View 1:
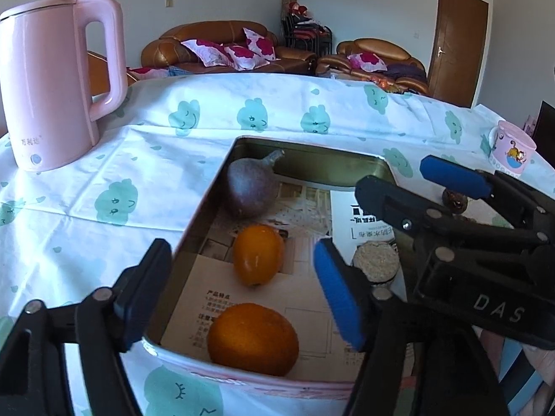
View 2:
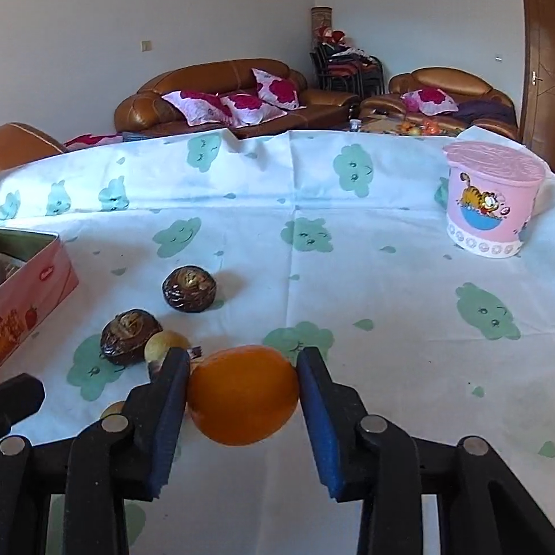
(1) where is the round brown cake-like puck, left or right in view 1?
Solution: right
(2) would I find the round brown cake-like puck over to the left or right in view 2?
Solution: left
